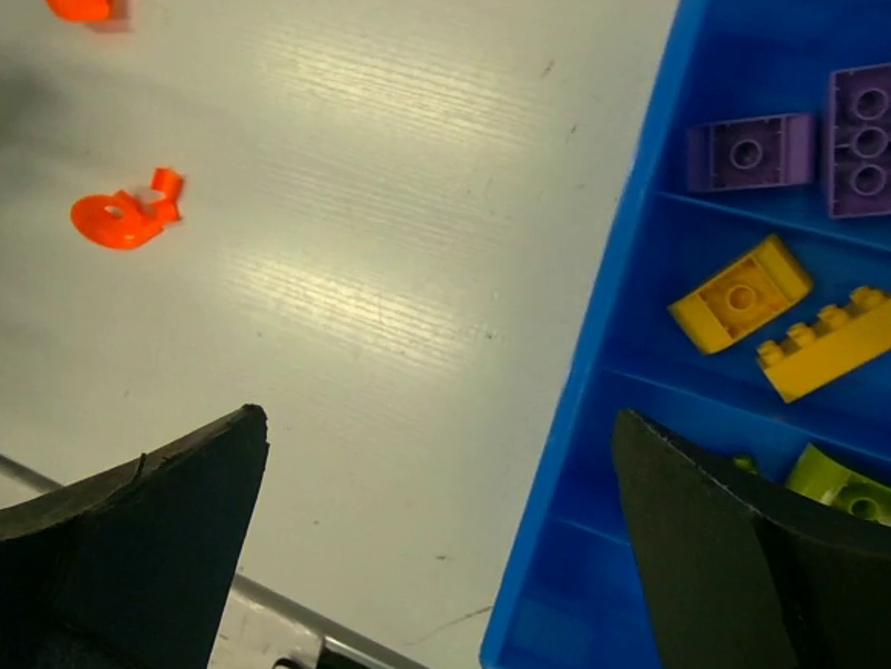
Question: If only the right half of the picture were kept, would the small lime-green studded plastic brick at (819, 477) be cropped out? Answer in JSON.
Answer: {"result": "no"}

Question: Which direction, right or left, in the camera's frame, would you tell someone to slide the small lime-green studded plastic brick at (819, 477) so it sits level with the gripper side to side? Answer in JSON.
Answer: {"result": "left"}

